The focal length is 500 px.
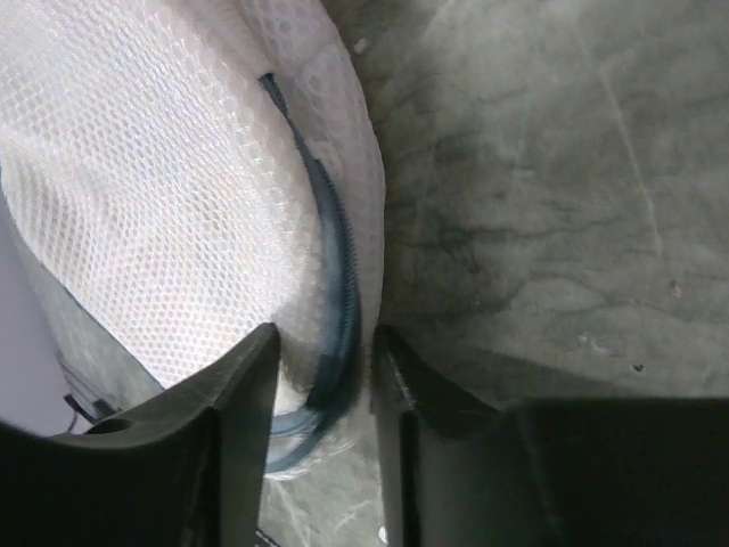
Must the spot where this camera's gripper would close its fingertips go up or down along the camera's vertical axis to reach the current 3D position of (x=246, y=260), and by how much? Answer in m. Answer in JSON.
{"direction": "up", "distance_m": 0.022}

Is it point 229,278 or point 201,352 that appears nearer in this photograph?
point 229,278

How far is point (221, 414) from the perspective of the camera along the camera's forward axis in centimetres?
8.3

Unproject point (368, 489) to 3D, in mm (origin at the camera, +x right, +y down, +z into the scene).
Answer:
(1, 86, 197)

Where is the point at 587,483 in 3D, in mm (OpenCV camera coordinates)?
(14, 13, 31)

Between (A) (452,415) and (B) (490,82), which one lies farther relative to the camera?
(B) (490,82)

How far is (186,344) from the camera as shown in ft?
0.584

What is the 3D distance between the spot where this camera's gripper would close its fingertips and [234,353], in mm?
40

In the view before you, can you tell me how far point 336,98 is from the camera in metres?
0.116

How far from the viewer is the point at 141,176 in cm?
15.3

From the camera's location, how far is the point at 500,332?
0.403 feet

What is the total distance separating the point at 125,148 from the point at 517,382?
0.132 meters

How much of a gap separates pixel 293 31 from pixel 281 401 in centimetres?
10.0

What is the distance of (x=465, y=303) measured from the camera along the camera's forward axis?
0.128m

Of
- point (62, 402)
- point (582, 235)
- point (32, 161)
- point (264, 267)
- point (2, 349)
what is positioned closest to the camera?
point (582, 235)

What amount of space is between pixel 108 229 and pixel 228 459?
0.121 metres

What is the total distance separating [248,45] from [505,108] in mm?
58

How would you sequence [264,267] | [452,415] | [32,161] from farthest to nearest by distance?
[32,161] > [264,267] > [452,415]

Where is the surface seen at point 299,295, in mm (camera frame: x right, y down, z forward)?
(-17, 6, 124)

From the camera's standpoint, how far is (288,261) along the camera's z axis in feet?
0.394

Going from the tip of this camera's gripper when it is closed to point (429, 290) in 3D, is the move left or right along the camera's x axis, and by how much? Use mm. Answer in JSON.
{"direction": "right", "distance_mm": 29}

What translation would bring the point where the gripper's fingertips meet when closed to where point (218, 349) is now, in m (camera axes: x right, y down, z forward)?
(-0.039, 0.008, 0.021)

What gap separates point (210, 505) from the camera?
0.252 feet

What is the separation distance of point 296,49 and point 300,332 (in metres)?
0.069

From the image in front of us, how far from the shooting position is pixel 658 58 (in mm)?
80

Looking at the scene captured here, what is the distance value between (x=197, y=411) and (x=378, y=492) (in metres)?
0.134
